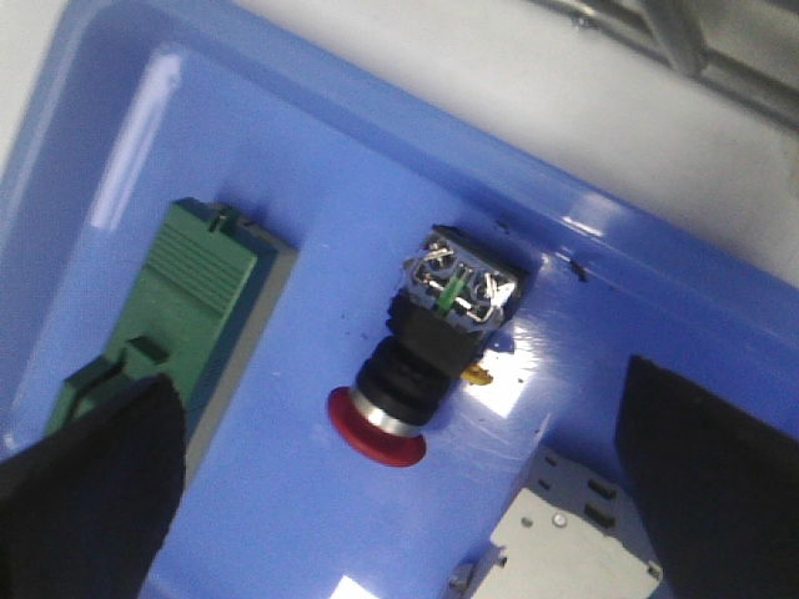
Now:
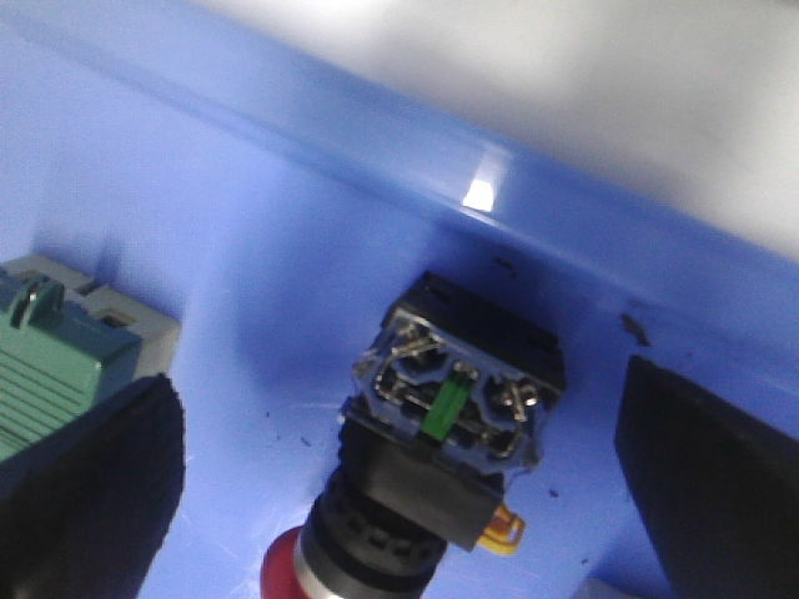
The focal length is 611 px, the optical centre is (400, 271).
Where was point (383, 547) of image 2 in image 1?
[405, 375]
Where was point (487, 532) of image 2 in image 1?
[468, 373]
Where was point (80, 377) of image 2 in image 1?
[242, 264]
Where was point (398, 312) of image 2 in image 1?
[431, 232]
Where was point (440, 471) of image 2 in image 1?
[444, 328]
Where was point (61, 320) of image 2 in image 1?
[236, 231]
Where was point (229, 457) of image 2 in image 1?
[314, 347]
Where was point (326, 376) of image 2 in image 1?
[384, 293]
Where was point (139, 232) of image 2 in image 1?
[282, 194]
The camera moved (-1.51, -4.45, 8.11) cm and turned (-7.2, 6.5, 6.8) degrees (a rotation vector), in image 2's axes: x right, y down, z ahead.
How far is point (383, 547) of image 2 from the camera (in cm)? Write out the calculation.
In image 1: (405, 375)
Lens distortion: small
With the camera's turn undone = (405, 375) rotated by (7.2, -6.5, -6.8) degrees = (344, 300)
Parallax in y = 300 − 547 = -247 px
Pixels from centre = 300 − 271 = 29 px
Depth = (focal length × move down − pixels from centre × move ahead) ÷ parallax = (611 × (-4.45) − 29 × 8.11) ÷ (-247) = (-2718.95 − 235.19) ÷ (-247) = -2954.14 ÷ (-247) = 12.0 cm
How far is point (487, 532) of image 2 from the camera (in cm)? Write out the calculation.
In image 1: (468, 373)
Lens distortion: small
With the camera's turn undone = (468, 373) rotated by (7.2, -6.5, -6.8) degrees = (405, 290)
Parallax in y = 290 − 532 = -242 px
Pixels from centre = 290 − 271 = 19 px
Depth = (focal length × move down − pixels from centre × move ahead) ÷ parallax = (611 × (-4.45) − 19 × 8.11) ÷ (-242) = (-2718.95 − 154.09) ÷ (-242) = -2873.04 ÷ (-242) = 11.9 cm
